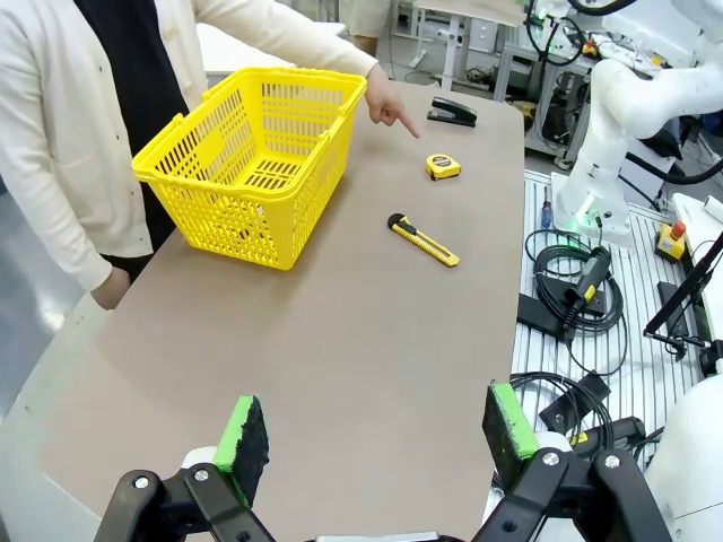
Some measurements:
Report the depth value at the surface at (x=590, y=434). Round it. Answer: about 57 cm
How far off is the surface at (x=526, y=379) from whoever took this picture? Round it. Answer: about 65 cm
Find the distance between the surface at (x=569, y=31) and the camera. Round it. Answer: about 203 cm
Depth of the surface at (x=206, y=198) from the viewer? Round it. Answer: about 50 cm
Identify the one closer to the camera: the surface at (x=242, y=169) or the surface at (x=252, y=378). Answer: the surface at (x=252, y=378)
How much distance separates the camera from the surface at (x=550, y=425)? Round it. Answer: about 60 cm
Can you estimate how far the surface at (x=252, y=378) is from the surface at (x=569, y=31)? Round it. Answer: about 271 cm
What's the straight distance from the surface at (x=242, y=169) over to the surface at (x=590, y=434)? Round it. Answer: about 80 cm
